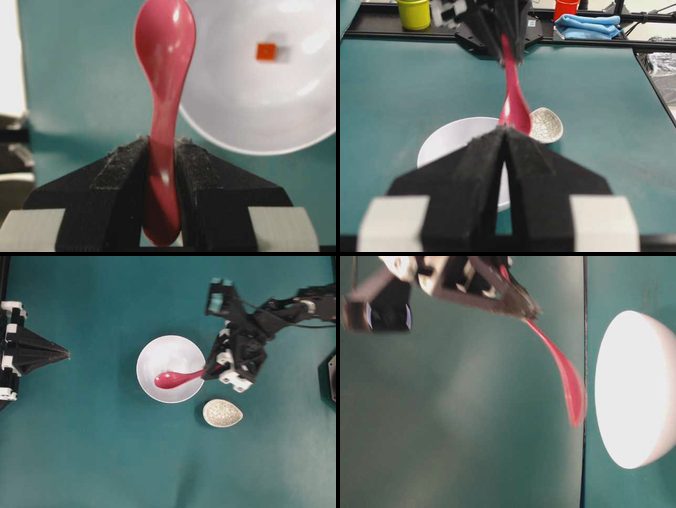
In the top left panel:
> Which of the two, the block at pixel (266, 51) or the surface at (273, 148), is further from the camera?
block at pixel (266, 51)
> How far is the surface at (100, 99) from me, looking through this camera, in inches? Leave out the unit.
15.9
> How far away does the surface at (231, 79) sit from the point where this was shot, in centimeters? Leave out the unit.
30.4
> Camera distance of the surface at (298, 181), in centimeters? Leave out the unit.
29.1
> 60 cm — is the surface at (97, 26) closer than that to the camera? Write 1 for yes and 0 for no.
1
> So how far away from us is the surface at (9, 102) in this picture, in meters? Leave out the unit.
0.490
